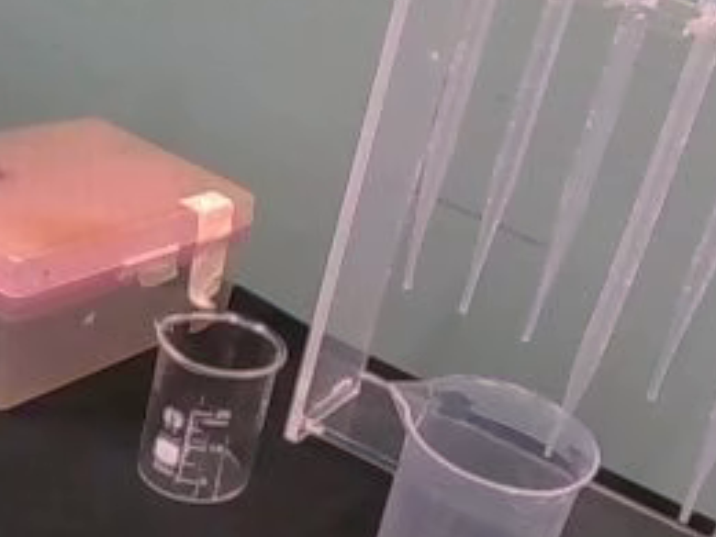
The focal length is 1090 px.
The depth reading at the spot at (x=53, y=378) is 38.4 centimeters.
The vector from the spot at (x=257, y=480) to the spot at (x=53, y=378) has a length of 7.7 centimeters.
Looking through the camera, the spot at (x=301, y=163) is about 76.4 centimeters away.
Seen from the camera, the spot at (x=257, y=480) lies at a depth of 36.5 centimeters.
